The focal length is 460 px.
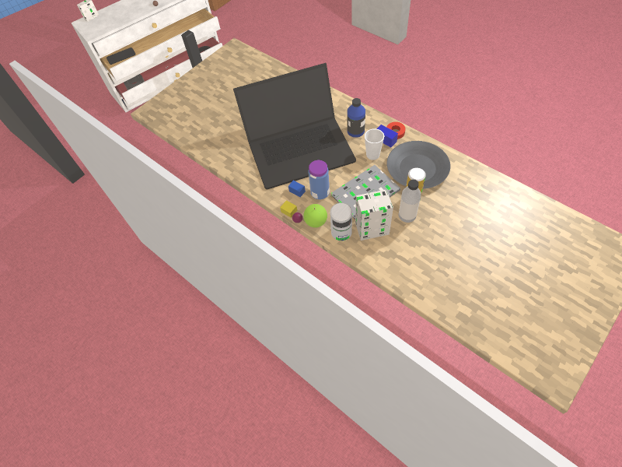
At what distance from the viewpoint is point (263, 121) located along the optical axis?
165.2 centimetres

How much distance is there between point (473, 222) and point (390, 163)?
1.111ft

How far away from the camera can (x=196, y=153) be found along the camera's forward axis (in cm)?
169.0

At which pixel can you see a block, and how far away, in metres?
[296,188], 1.531 metres

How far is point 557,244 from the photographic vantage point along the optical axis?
1.393 metres

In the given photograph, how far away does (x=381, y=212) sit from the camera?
1335 millimetres

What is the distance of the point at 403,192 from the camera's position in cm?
138.0

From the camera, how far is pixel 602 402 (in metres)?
1.768

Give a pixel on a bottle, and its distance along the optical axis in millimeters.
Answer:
(410, 201), 1376 millimeters

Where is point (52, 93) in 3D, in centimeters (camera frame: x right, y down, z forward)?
(-74.1, -40.2, 131.3)

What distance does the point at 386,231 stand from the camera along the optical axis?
4.691ft

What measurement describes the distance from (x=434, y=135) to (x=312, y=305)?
181.0cm

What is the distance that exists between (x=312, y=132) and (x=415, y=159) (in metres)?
0.386

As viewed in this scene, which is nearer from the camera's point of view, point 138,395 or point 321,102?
point 321,102

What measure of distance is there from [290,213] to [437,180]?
1.650 feet

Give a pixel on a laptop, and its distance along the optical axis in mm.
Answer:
(292, 125), 1691 mm

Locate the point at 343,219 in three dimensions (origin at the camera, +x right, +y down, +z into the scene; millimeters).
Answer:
(95, -40, 1348)

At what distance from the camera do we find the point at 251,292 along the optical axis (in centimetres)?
137.5

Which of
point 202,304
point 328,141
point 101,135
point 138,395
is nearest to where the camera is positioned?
point 101,135

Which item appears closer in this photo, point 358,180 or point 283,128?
point 358,180
